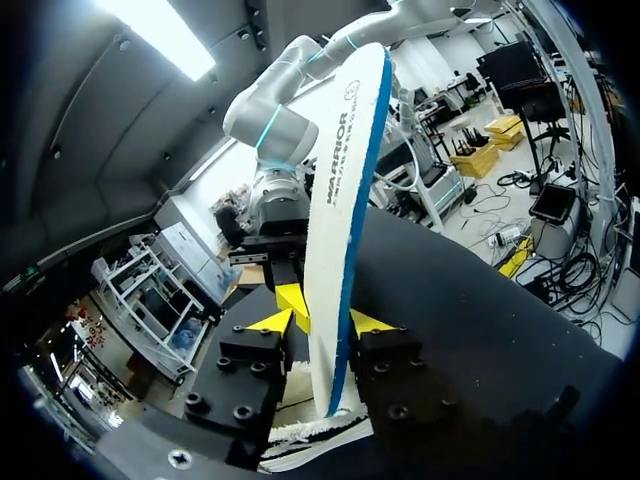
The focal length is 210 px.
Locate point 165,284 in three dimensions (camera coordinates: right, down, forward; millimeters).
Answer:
(-2678, 849, 2821)

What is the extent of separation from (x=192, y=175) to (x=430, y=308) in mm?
5141

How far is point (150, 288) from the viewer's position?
2.278 metres

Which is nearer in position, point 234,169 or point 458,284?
point 458,284

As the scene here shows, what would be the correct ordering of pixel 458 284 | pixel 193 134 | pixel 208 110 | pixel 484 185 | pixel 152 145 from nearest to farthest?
pixel 458 284 < pixel 484 185 < pixel 152 145 < pixel 208 110 < pixel 193 134

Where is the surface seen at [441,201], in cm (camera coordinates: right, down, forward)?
(97.8, -27.4, 152.5)

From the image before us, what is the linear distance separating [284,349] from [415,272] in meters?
0.259

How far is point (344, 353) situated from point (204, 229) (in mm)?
5078

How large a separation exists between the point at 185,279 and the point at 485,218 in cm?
431.9

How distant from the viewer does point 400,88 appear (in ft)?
4.098

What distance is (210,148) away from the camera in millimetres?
3965

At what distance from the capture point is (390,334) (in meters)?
0.079

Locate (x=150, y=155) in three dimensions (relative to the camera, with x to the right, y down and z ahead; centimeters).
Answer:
(-332.8, -154.2, 287.5)

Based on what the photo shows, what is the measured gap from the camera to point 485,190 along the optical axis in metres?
1.414

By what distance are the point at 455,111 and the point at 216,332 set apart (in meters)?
6.000

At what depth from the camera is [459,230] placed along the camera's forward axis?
4.428ft

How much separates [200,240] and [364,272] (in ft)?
15.052

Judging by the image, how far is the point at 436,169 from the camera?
5.170 feet

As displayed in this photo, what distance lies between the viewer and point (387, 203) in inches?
87.49

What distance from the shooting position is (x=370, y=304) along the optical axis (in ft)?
0.981

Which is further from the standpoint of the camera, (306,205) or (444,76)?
(444,76)

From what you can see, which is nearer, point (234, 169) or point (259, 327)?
point (259, 327)

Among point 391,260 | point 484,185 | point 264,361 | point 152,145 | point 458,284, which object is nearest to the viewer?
point 264,361
